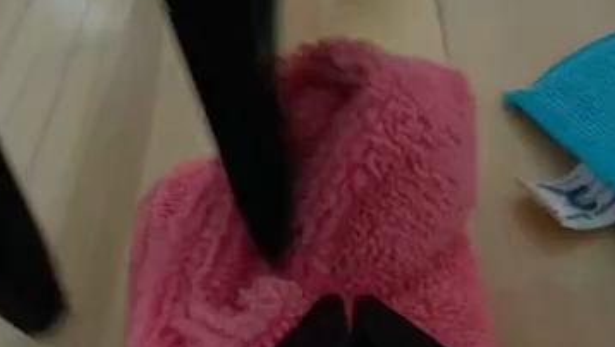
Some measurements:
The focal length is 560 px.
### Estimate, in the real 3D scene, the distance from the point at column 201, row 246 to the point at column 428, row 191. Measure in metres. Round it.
0.05 m

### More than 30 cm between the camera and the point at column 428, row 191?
no

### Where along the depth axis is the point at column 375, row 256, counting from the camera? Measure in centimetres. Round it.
12 cm

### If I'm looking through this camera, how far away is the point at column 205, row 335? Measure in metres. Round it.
0.11 m

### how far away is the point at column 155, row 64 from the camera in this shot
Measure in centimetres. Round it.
24 cm

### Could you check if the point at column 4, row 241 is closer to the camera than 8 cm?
no

